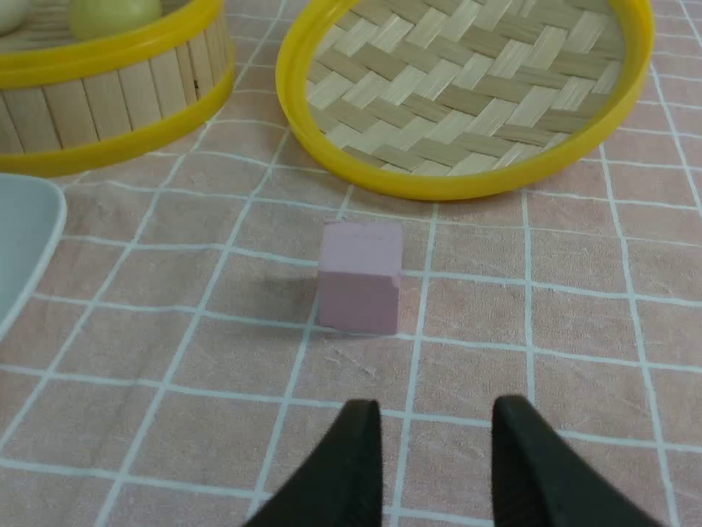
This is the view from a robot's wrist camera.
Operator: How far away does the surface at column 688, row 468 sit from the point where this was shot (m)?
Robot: approximately 0.240 m
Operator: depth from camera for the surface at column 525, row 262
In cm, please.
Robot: approximately 32.6 cm
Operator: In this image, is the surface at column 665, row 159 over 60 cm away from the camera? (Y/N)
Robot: N
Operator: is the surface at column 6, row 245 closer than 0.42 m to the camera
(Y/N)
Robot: Y
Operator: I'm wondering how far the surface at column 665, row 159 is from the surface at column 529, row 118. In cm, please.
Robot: approximately 9.5 cm
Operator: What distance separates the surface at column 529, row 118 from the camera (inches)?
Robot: approximately 14.7 in
